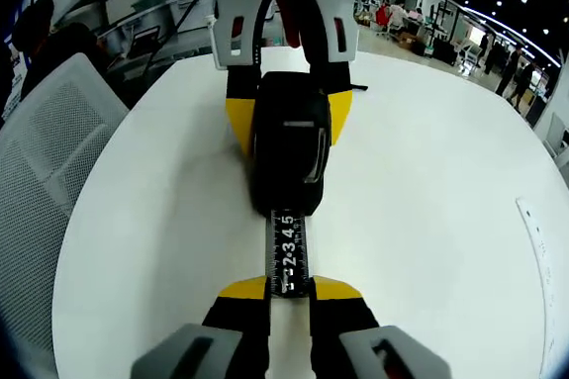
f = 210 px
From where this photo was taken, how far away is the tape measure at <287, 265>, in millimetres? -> 118
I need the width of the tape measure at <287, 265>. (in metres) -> 0.024
